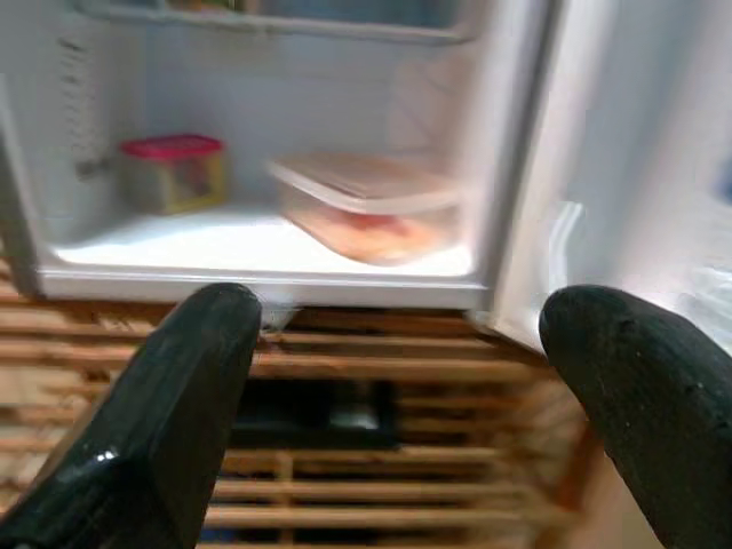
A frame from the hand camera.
Estimate the distance between the camera and the spot at column 205, row 382. Answer in a sentence. The spot at column 205, row 382 lies at roughly 6.9 cm from the camera.
Quick check: how far is the spot at column 7, row 244 from the spot at column 195, row 302? Answer in a sentence. The spot at column 7, row 244 and the spot at column 195, row 302 sit about 40.3 cm from each other.
Estimate how far from the lens the spot at column 456, row 260 is. Answer in a sentence. The spot at column 456, row 260 lies at roughly 42.0 cm from the camera.
Would you say the spot at column 462, row 275 sits under 26 cm away from the camera? no
For this image, determine the depth of the spot at column 7, row 244. Answer in a sentence. The camera depth at the spot at column 7, row 244 is 38.3 cm.
Is the spot at column 195, row 302 or the spot at column 229, row 264 the nearer one? Answer in a sentence. Out of the spot at column 195, row 302 and the spot at column 229, row 264, closest to the camera is the spot at column 195, row 302.
Let me know the depth of the spot at column 629, row 303. Answer in a sentence. Looking through the camera, the spot at column 629, row 303 is about 7.9 cm away.
